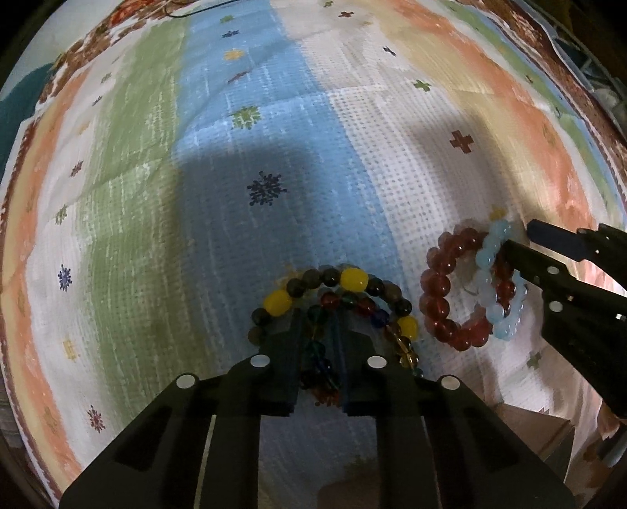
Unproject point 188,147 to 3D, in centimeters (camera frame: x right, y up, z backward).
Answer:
(-8.9, 7.7, -13.7)

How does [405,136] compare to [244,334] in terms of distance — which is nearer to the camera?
[244,334]

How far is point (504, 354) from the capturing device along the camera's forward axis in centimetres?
11.5

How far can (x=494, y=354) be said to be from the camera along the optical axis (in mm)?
115

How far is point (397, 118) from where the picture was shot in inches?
5.58

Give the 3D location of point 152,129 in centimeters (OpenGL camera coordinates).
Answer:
(-13.5, 10.5, -14.1)

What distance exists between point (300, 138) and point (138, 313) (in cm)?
14.7

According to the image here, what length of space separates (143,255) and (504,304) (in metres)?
0.230

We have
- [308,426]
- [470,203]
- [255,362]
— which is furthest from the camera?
[470,203]

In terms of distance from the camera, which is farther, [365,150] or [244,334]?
[365,150]

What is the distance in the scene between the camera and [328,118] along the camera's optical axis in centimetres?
14.0

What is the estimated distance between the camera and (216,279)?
0.122 metres

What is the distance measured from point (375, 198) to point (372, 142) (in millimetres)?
40

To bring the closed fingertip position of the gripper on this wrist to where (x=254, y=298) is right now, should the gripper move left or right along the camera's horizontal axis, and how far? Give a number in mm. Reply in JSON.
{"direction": "left", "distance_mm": 32}

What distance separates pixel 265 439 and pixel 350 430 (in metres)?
0.047

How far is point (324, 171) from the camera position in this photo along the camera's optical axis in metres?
0.133

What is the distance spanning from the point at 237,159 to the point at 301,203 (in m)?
0.052

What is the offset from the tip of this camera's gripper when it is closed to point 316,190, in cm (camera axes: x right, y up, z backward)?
(-0.1, 7.3, -0.1)

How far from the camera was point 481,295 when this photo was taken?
0.395ft

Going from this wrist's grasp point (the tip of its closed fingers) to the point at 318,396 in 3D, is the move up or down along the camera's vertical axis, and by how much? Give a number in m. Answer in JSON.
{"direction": "down", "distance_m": 0.037}

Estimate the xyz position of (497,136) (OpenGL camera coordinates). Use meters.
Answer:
(0.155, 0.106, -0.145)

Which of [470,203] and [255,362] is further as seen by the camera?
[470,203]

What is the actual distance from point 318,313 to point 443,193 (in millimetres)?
104

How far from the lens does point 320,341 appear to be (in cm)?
11.7

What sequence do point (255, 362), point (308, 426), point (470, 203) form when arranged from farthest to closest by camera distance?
point (470, 203), point (308, 426), point (255, 362)

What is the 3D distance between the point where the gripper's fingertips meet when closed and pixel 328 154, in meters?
0.097

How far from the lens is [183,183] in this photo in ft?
0.433
